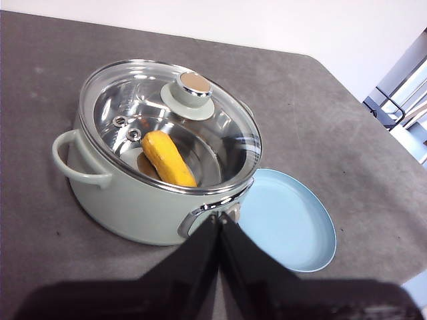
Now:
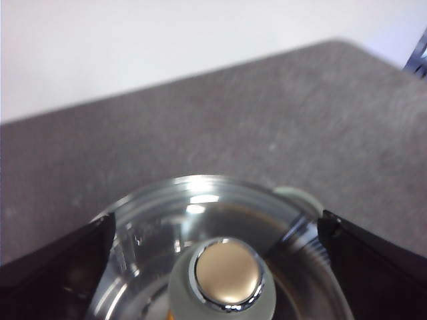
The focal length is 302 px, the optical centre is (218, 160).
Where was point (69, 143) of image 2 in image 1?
[88, 45]
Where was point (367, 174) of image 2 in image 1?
[294, 138]
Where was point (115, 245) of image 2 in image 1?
[126, 84]
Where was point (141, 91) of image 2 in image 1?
[149, 33]
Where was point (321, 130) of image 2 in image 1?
[273, 104]
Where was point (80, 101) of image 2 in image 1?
[101, 22]
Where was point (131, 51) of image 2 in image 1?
out of view
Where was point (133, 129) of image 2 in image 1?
[137, 54]
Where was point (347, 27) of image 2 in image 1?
[319, 50]
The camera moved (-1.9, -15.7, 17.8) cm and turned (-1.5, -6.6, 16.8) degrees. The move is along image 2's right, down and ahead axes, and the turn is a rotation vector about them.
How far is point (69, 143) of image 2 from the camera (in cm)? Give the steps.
Match in image 1: (88, 45)
Lens distortion: small
Corrected for the turn = (88, 45) rotated by (1.5, 6.6, -16.8) degrees = (99, 78)
Parallax in y = 78 − 143 = -65 px
Pixels from centre = 78 − 160 = -82 px
Depth = (focal length × move down − pixels from centre × move ahead) / parallax = (302 × (-15.7) − (-82) × 17.8) / (-65) = (-4741.4 − (-1459.6)) / (-65) = -3281.8 / (-65) = 50.5 cm
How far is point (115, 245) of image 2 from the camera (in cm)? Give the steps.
Match in image 1: (126, 84)
Lens distortion: small
Corrected for the turn = (126, 84) rotated by (1.5, 6.6, -16.8) degrees = (144, 102)
Parallax in y = 102 − 245 = -143 px
Pixels from centre = 102 − 160 = -58 px
Depth = (focal length × move down − pixels from centre × move ahead) / parallax = (302 × (-15.7) − (-58) × 17.8) / (-143) = (-4741.4 − (-1032.4)) / (-143) = -3709 / (-143) = 25.9 cm
